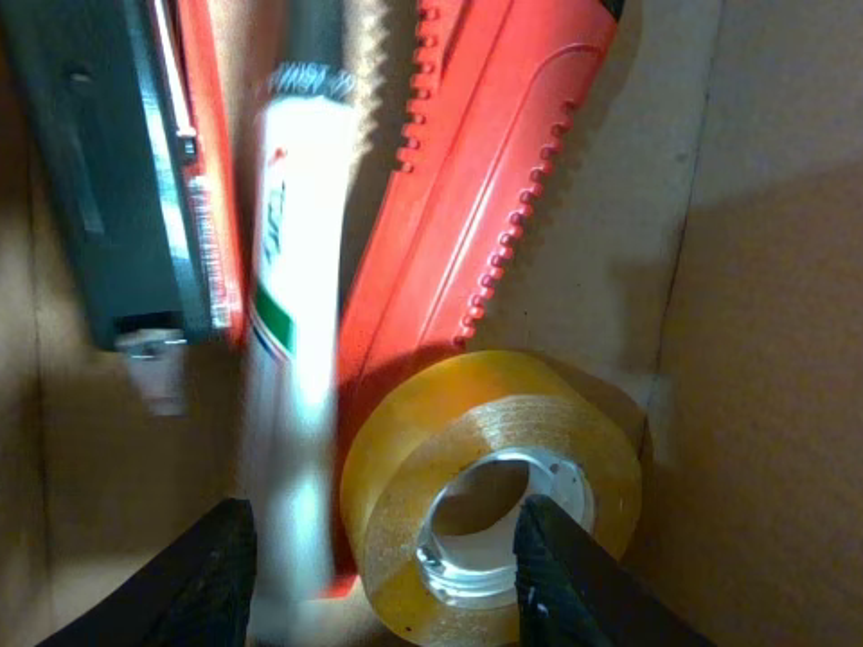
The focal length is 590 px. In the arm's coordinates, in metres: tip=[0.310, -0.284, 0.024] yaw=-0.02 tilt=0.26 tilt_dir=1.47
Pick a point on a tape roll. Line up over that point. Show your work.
Tape roll: at (486, 430)
Spot straight below the gripper: (370, 513)
Error right in the picture ≈ 0.020 m
Error up in the picture ≈ 0.013 m
Picture right, in the arm's axes = (cos(yaw), sin(yaw)) = (cos(-0.02), sin(-0.02)) = (1.000, -0.020)
Picture up, in the arm's axes = (-sin(yaw), cos(yaw)) = (0.020, 1.000)
Move = error right · picture right + error up · picture up = 0.020 · (1.000, -0.020) + 0.013 · (0.020, 1.000) = (0.020, 0.013) m
Goal = tip + move = (0.310, -0.284) + (0.020, 0.013) = (0.330, -0.271) m
Length of the move = √(0.020² + 0.013²) = 0.024 m
Already lined up (within 0.02 m)? 0.024 ≥ 0.02, so no
